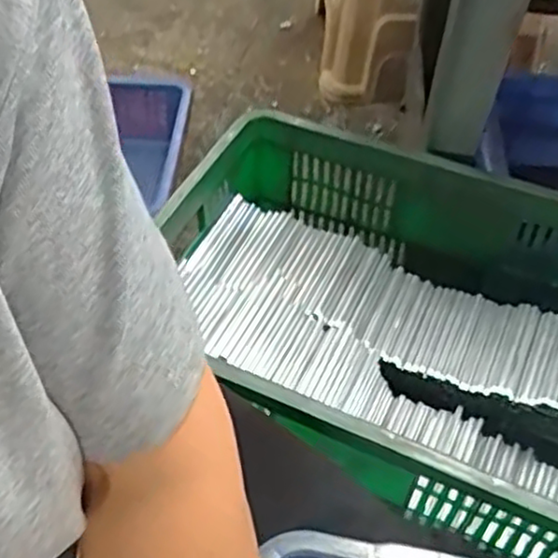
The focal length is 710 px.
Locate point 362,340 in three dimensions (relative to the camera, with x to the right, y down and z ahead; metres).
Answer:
(0.103, 0.079, 0.905)

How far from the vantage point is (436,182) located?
3.196ft

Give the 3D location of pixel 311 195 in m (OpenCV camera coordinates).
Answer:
(0.046, -0.119, 1.080)

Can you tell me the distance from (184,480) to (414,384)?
2.248 feet

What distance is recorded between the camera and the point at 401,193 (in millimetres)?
1003

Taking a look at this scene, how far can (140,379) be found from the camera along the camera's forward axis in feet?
0.759

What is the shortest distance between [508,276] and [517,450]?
0.787 ft

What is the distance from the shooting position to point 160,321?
0.775ft

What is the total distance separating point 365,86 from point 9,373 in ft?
4.695

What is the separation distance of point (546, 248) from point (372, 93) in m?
0.674

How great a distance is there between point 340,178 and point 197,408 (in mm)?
800

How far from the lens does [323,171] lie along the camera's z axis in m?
1.033

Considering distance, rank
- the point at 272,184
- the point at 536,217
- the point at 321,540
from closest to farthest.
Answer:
the point at 321,540 → the point at 536,217 → the point at 272,184

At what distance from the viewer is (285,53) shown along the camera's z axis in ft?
5.380

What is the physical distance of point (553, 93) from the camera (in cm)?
124.0

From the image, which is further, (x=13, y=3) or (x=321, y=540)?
(x=321, y=540)

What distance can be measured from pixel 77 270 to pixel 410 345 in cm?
75.7

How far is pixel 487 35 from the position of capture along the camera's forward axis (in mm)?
1004

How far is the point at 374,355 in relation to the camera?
2.989 ft

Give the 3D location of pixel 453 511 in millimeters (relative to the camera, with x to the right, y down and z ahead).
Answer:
(175, 234, 712)

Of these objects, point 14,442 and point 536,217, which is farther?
point 536,217

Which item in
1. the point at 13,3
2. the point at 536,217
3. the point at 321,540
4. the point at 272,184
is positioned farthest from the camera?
the point at 272,184
